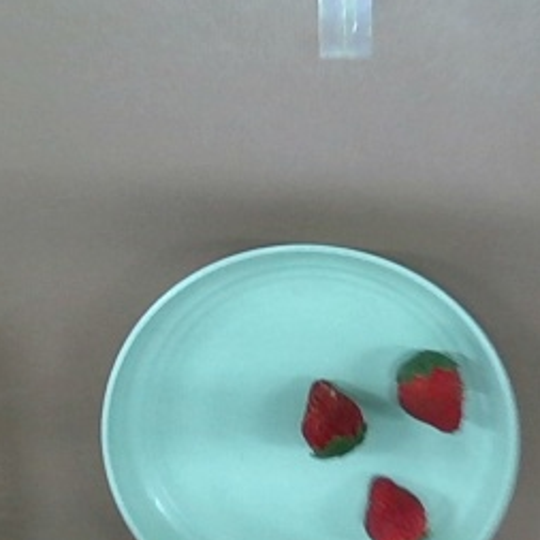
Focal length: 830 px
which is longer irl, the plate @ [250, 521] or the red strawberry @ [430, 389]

the plate

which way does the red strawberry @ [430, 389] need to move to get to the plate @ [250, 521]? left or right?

left

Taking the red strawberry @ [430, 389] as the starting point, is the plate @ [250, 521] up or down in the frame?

down

